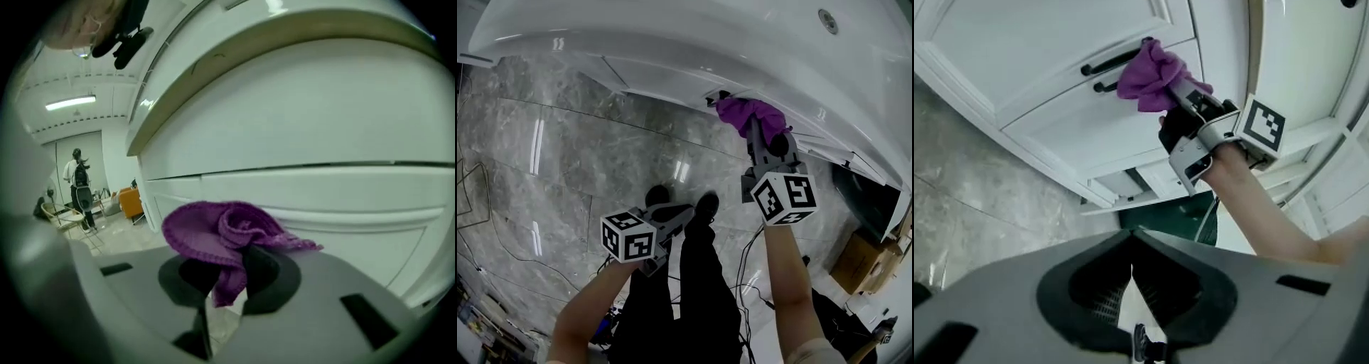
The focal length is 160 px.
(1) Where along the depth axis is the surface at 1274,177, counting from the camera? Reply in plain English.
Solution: Looking through the camera, the surface at 1274,177 is about 231.5 cm away.
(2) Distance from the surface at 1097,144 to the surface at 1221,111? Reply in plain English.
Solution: Going straight from the surface at 1221,111 to the surface at 1097,144 covers 28.9 cm.
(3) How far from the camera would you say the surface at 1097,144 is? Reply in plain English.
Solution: Seen from the camera, the surface at 1097,144 lies at a depth of 38.4 cm.
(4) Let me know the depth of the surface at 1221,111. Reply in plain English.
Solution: The distance from the camera to the surface at 1221,111 is 18.4 cm.
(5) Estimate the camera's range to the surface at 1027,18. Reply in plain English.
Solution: The surface at 1027,18 is at a depth of 12.3 cm.
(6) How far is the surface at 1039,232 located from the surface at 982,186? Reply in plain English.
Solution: The direct distance between the surface at 1039,232 and the surface at 982,186 works out to 27.8 cm.
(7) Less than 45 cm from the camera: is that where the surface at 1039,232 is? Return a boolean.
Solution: False
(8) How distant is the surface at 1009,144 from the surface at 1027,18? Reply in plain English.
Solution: The 3D distance between the surface at 1027,18 and the surface at 1009,144 comes to 30.9 cm.
